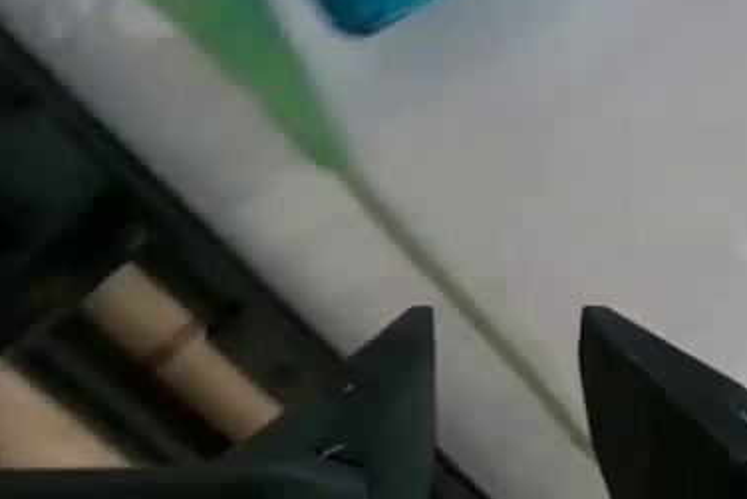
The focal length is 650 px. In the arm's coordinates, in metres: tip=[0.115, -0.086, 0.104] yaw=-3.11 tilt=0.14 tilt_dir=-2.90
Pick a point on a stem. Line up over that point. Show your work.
Stem: at (384, 213)
Spot straight below the gripper: (434, 180)
Gap right in the picture ≈ -0.017 m
Gap up in the picture ≈ -0.010 m
Picture right, in the arm's axes = (cos(yaw), sin(yaw)) = (cos(-3.11), sin(-3.11)) = (-1.000, -0.032)
Picture up, in the arm's axes = (-sin(yaw), cos(yaw)) = (0.032, -1.000)
Move = gap right × picture right + gap up × picture up = -0.017 × (-1.000, -0.032) + (-0.010) × (0.032, -1.000) = (0.017, 0.011) m
New position = tip + move = (0.115, -0.086) + (0.017, 0.011) = (0.132, -0.075) m
Length of the move = √(0.017² + 0.011²) = 0.02025 m
Lined up before moving (within 0.02 m)? 0.02025 ≥ 0.02, so no
